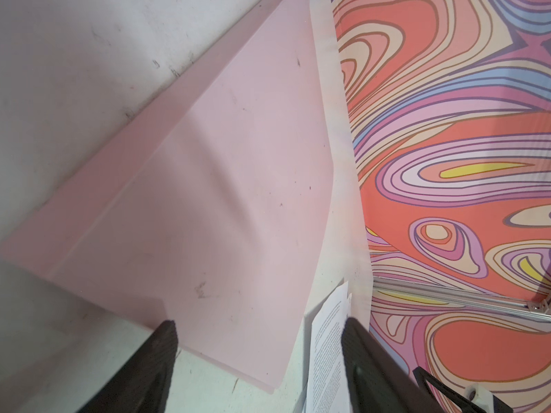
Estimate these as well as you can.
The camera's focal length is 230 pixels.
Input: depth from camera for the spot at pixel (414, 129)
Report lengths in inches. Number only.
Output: 20.8
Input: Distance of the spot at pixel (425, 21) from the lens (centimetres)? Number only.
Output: 40.7
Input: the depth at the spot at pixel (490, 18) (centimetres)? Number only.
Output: 38.7
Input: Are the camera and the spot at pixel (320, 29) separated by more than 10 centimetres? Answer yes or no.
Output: Yes.
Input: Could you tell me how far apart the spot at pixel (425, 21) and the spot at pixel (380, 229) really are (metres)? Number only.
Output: 0.505
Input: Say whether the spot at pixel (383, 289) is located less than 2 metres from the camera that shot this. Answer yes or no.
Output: Yes.
